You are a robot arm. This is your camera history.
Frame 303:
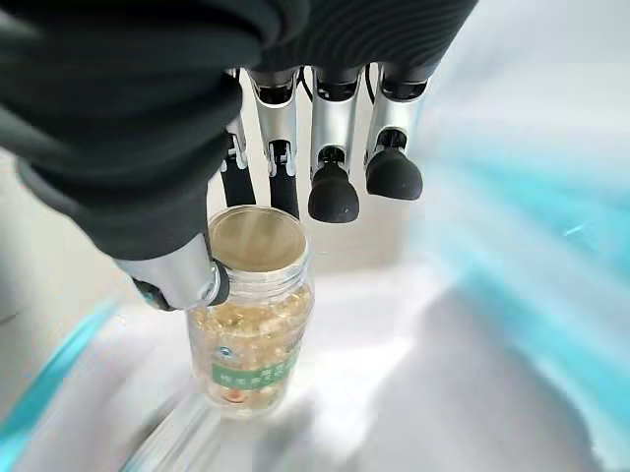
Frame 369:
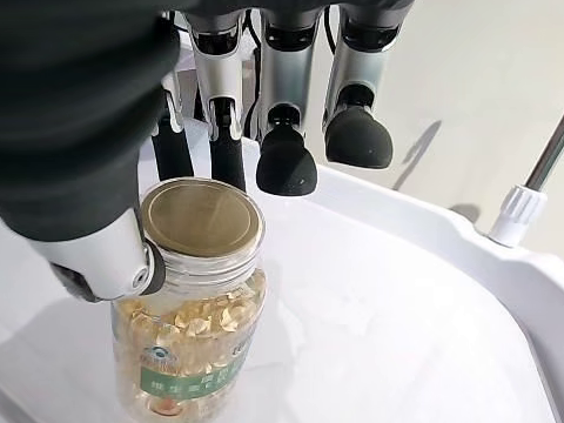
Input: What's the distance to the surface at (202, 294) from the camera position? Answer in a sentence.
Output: The surface at (202, 294) sits 9.3 cm from the camera.
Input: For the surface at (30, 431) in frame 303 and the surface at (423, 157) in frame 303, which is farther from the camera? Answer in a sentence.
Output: Of the surface at (30, 431) in frame 303 and the surface at (423, 157) in frame 303, the more remote from the camera is the surface at (423, 157) in frame 303.
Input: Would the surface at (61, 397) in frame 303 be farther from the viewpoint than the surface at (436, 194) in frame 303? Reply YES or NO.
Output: NO
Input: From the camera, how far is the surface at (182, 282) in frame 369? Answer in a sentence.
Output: Measured from the camera, the surface at (182, 282) in frame 369 is 8.9 cm away.
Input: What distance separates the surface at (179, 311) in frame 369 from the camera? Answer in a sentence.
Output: Along the camera's viewing axis, the surface at (179, 311) in frame 369 is 9.2 cm out.
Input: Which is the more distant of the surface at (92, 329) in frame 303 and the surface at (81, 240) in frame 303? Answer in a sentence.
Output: In terms of distance to the camera, between the surface at (92, 329) in frame 303 and the surface at (81, 240) in frame 303 the larger belongs to the surface at (81, 240) in frame 303.
